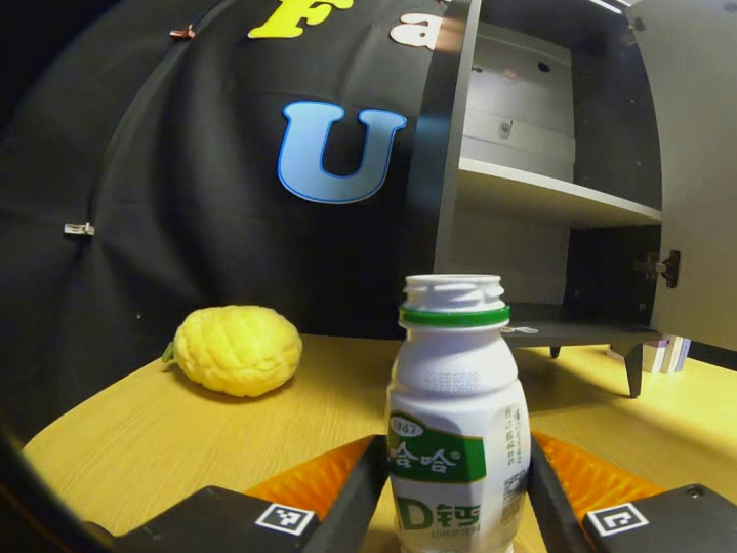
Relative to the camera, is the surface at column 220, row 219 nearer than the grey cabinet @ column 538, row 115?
no
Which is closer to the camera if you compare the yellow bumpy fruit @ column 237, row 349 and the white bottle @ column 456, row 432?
the white bottle
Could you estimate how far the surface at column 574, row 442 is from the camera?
26.7 cm
